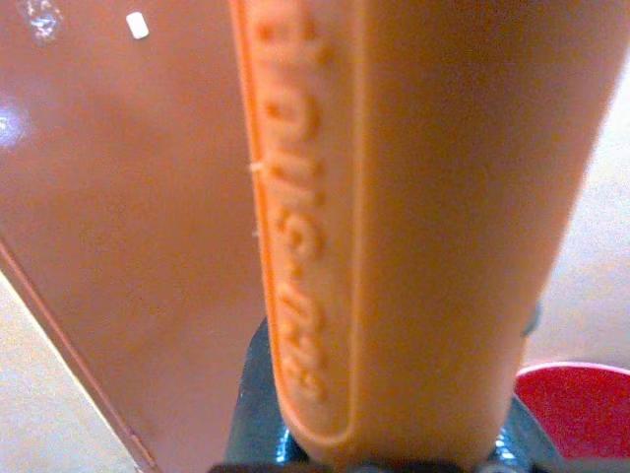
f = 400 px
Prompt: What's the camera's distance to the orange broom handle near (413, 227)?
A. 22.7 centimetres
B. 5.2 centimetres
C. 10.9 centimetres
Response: B.

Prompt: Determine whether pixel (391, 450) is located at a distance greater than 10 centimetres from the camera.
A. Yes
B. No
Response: B.

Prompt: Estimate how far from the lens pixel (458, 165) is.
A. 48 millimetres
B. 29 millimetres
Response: A.

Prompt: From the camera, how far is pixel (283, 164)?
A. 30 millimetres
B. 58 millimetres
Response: B.

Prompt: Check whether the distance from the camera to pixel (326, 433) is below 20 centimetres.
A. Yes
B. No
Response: A.

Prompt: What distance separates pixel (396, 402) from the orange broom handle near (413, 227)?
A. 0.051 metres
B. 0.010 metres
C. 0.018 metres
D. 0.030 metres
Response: D.

